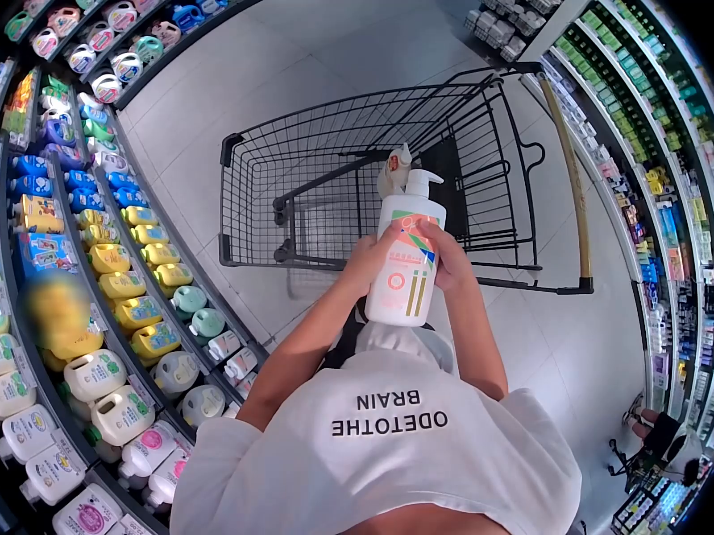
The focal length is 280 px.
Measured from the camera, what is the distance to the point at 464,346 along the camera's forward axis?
14.73 inches

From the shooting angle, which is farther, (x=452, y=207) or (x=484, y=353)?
(x=452, y=207)

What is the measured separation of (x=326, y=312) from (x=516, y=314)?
4.741 ft

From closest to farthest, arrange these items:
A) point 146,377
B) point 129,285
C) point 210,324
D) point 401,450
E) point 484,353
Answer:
point 401,450
point 484,353
point 146,377
point 129,285
point 210,324

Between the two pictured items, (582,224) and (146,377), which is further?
(146,377)

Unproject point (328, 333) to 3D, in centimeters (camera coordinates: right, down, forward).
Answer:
(-4.0, 9.4, 37.9)

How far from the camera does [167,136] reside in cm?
134.3

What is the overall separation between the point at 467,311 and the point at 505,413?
0.597 feet

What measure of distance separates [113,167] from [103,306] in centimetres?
100.1

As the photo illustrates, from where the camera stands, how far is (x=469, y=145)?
22.76 inches

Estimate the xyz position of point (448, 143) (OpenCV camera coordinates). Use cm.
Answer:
(24.7, -32.9, 64.6)

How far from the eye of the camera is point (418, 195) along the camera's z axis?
0.40 metres

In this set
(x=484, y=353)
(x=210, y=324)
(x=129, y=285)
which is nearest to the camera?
(x=484, y=353)

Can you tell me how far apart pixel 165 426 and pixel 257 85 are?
178.0 cm

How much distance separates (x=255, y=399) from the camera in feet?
1.07

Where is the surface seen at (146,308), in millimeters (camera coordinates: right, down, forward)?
(-775, 145, 787)

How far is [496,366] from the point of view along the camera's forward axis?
1.190 feet

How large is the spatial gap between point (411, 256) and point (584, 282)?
1.194 ft

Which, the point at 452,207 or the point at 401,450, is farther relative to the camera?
the point at 452,207

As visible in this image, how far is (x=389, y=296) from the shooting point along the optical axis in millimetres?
394

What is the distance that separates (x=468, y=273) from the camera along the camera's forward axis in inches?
14.90

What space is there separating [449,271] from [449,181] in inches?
14.66

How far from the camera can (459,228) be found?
25.36 inches
